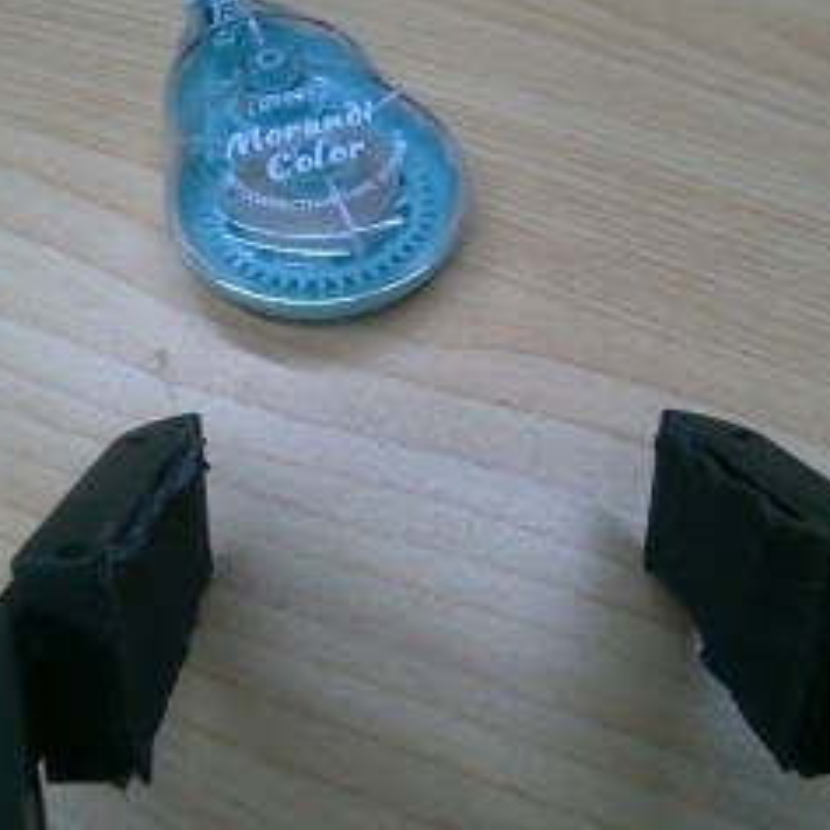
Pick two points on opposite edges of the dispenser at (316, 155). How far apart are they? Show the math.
Physical span: about 5.0 cm
Opposite edges: (173, 155), (457, 155)
Span in pixels = 457 - 173 = 284 px
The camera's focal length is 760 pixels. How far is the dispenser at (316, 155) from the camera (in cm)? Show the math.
Distance = focal length * physical span / span in pixels = 760 * 5.0 / 284 = 13.4 cm
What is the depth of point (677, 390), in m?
0.123
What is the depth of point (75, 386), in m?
0.123
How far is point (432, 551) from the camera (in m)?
0.109
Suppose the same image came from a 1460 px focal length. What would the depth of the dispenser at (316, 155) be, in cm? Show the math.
Distance = focal length * physical span / span in pixels = 1460 * 5.0 / 284 = 25.7 cm
